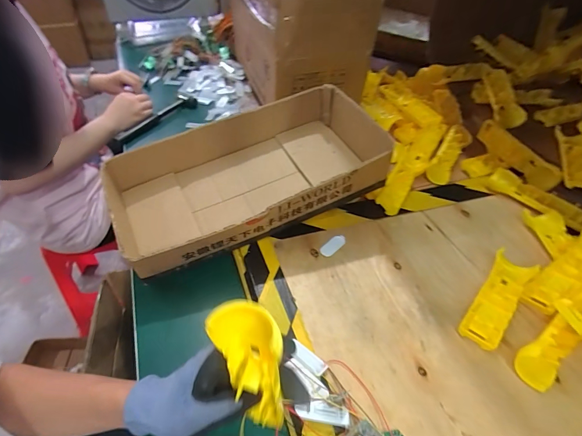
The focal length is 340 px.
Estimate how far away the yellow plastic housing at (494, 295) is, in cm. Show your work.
Opposite edges: (517, 265), (475, 343)
Physical size ~ 11.7 cm
Apparent size = sqrt((517 - 475)**2 + (343 - 265)**2) = 89 px
Depth = focal length * physical size / apparent size = 340 * 11.7 / 89 = 44.7 cm
